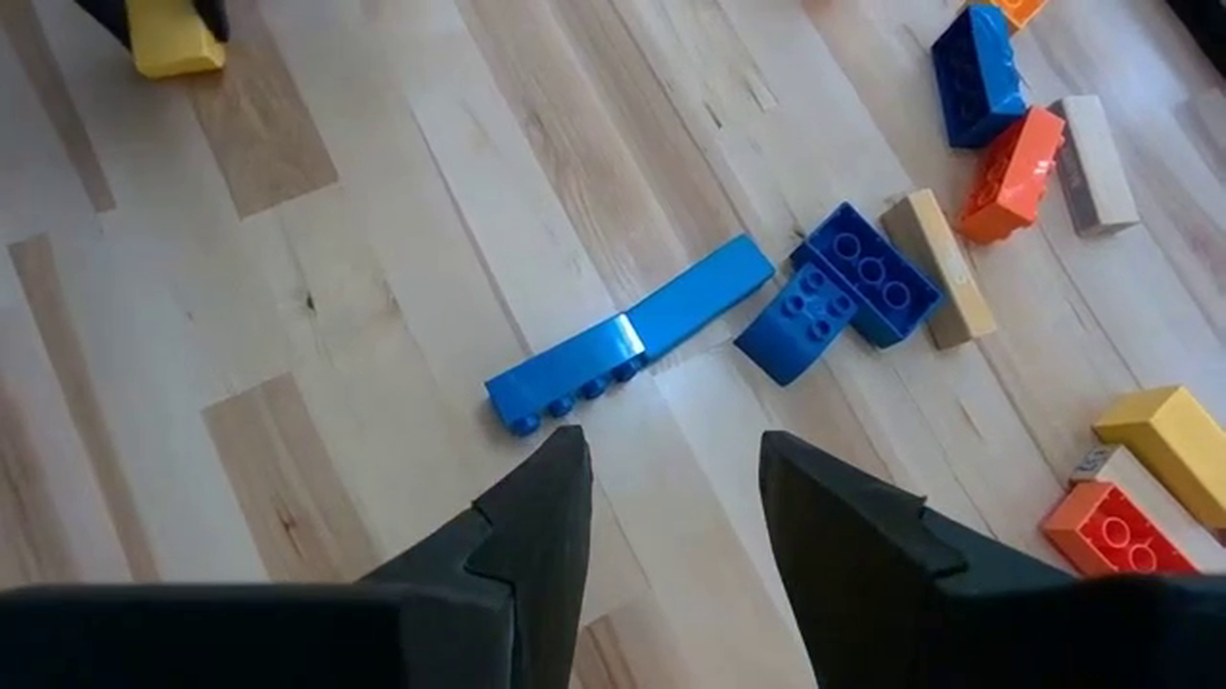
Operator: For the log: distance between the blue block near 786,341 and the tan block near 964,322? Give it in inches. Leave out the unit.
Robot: 3.4
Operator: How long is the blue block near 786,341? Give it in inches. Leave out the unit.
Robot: 2.0
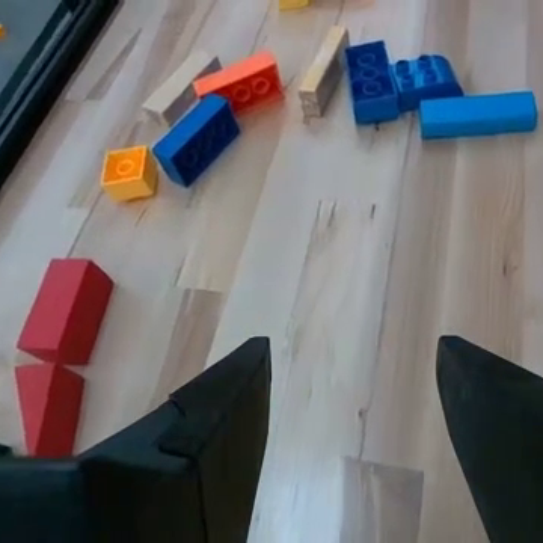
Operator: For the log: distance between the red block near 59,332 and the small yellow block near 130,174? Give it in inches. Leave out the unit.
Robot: 5.1
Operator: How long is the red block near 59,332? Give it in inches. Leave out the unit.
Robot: 2.5
